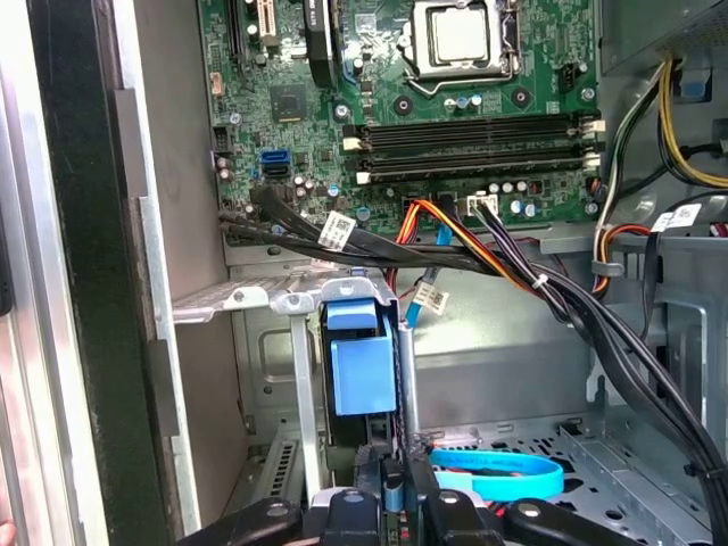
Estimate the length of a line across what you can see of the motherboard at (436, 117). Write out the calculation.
Physical span: about 23.9 cm
Opposite edges: (211, 117), (598, 117)
Apparent span = 598 - 211 = 387 px
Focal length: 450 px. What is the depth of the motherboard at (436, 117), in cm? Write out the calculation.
Distance from the camera = focal length * physical span / apparent span = 450 * 23.9 / 387 = 27.8 cm
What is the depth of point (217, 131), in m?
0.273
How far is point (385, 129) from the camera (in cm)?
27.6
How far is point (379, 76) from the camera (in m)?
0.279
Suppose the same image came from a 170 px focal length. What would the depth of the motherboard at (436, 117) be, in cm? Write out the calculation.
Distance from the camera = focal length * physical span / apparent span = 170 * 23.9 / 387 = 10.5 cm
